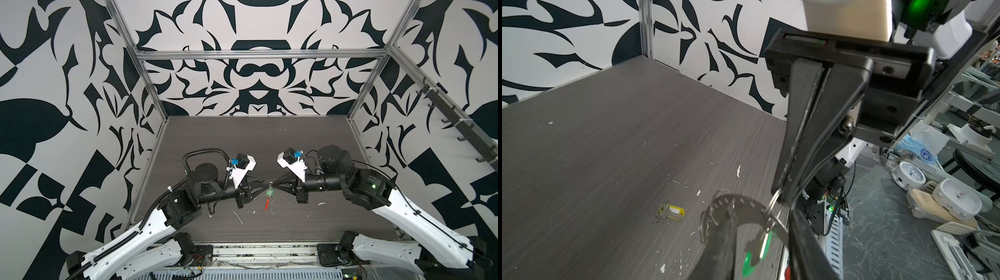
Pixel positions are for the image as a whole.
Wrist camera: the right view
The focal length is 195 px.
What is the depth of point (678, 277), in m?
0.32
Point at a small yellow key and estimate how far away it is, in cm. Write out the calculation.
Pixel: (670, 212)
Edges: (656, 211), (684, 212)
Size in the image = √((684 - 656)² + (212 - 211)²) = 28 px
True size ≈ 5.5 cm
Depth = focal length · true size / size in the image = 195 · 5.5 / 28 = 38.3 cm
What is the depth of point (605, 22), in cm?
64.0
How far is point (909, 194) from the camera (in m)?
0.58
